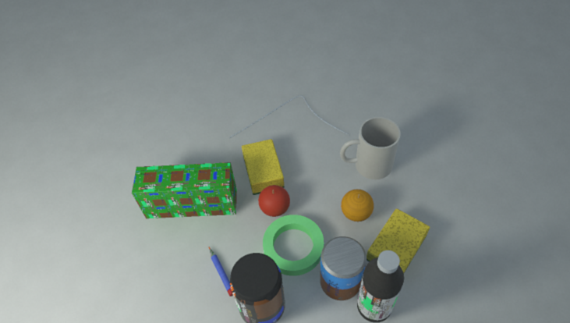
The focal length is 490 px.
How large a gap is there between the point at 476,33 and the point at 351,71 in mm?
352

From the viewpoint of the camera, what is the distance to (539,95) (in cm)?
111.5

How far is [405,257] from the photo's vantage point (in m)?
0.86

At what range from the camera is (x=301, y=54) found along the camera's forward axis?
1.23 m

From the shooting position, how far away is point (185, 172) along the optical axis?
0.91 meters

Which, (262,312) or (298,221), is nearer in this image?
(262,312)

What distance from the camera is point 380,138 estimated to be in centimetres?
100.6

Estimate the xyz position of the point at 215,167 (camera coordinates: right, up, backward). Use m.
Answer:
(-0.131, -0.011, -0.915)

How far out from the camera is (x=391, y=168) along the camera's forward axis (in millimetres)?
1002

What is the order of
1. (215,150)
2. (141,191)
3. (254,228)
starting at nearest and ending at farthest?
(141,191)
(254,228)
(215,150)

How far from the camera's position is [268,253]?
2.919 feet

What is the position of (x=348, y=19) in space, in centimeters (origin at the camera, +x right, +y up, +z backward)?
(16.9, 37.9, -129.7)

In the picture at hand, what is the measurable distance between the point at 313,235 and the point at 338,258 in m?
0.13

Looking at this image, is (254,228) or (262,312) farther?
(254,228)

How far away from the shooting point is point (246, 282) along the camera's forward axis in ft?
2.42

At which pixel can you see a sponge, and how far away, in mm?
[399,238], 882 mm

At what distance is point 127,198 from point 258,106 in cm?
35.7

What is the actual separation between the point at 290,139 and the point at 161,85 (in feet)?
1.18

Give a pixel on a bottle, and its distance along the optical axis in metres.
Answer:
(380,287), 0.718 metres
